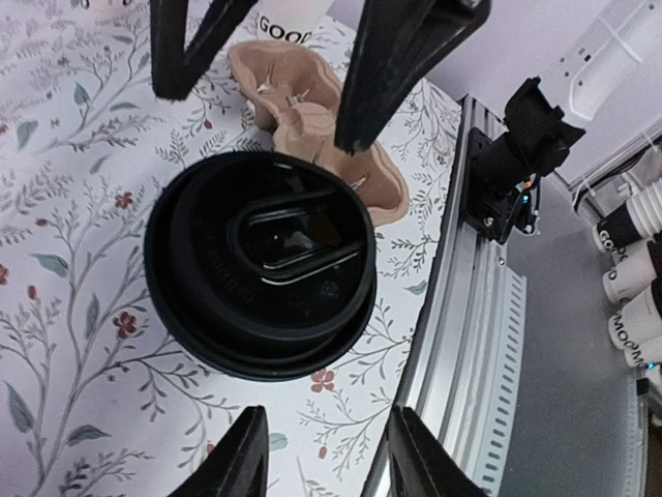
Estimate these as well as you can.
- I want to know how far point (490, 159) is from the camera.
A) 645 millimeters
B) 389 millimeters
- B
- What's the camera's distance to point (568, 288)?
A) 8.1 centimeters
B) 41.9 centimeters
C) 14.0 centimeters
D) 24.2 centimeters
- B
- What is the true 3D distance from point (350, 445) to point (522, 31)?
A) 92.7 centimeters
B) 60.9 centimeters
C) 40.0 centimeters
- B
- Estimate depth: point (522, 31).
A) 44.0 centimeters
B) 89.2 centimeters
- A
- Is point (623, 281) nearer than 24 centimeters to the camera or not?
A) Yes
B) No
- B
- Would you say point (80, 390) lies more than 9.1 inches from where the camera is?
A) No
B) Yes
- A
